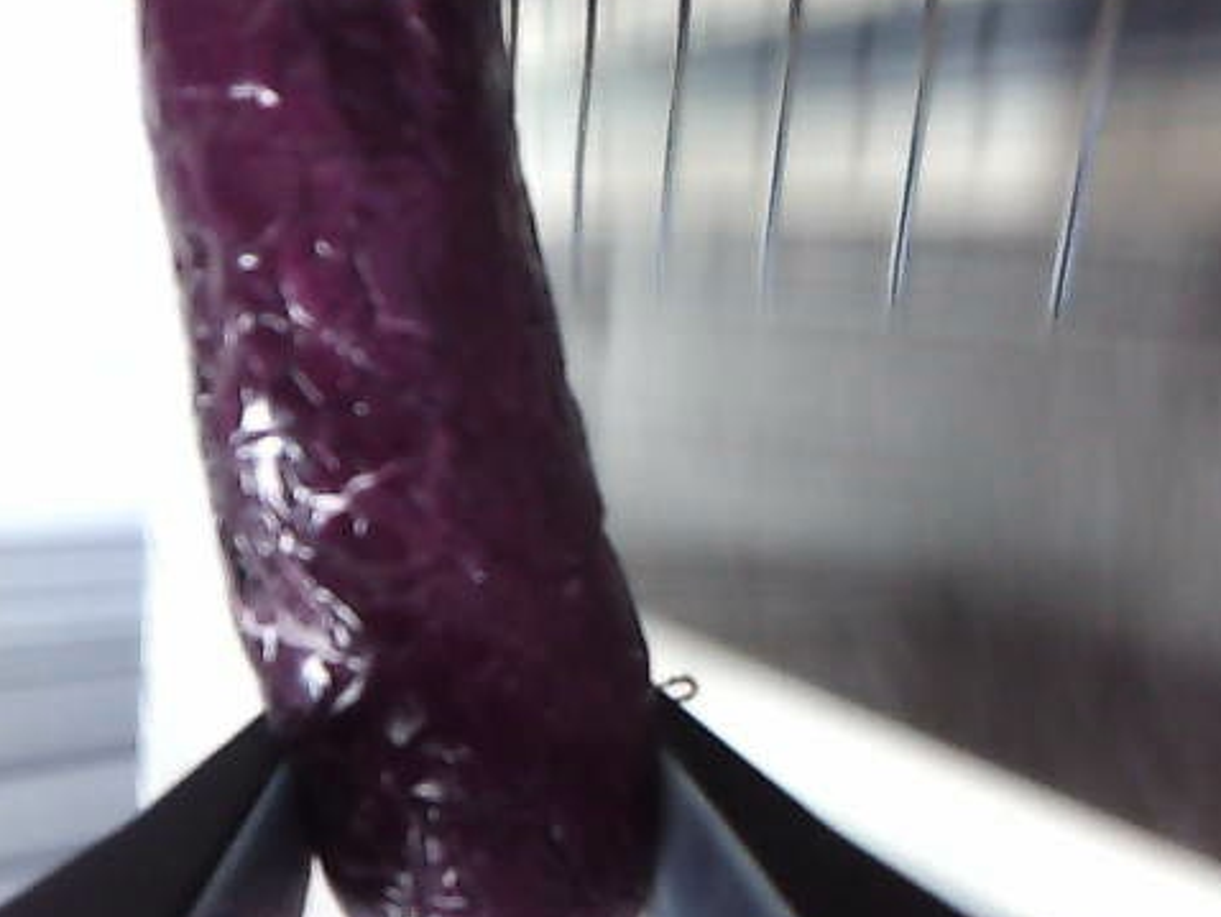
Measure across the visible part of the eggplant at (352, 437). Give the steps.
Actual size ≈ 3.3 cm
Endpoints: (208, 468), (571, 391)
Apparent size = sqrt((571 - 208)^2 + (468 - 391)^2) = 371 px
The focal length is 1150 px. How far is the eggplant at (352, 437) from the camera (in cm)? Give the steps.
Distance = focal length * actual size / apparent size = 1150 * 3.3 / 371 = 10.2 cm
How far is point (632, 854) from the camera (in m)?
0.108
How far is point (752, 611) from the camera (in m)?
0.276
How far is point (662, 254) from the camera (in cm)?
29.5
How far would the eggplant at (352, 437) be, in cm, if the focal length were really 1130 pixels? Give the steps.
Distance = focal length * actual size / apparent size = 1130 * 3.3 / 371 = 10.1 cm
